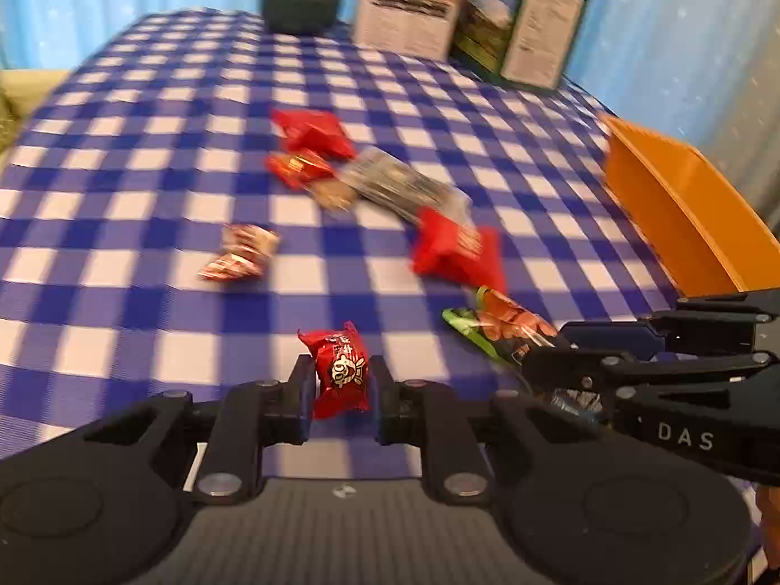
Is the striped candy thinner than 1 cm across? Answer: no
As the camera sees it, how much left or right, up or down, and forward or back does the striped candy at (242,255) need to travel to get to the silvery packet at (400,182)? I need it in centimeters. Count right and up and forward as positive. Answer: [9.2, 5.0, 5.7]
In the photo, is the green box at (529,19) right or left of the silvery packet at (400,182)? Answer: right
one word, left or right: which side of the green box at (529,19) is the small red candy packet at (341,359) on in the picture? Answer: left
To bring the large red pack to the striped candy, should the robot move it toward the left or the right side of the image? Answer: left
If the gripper picked up the silvery packet at (400,182), would it bring it closer to the camera or farther from the camera to place it at the green box at (529,19)? Answer: farther
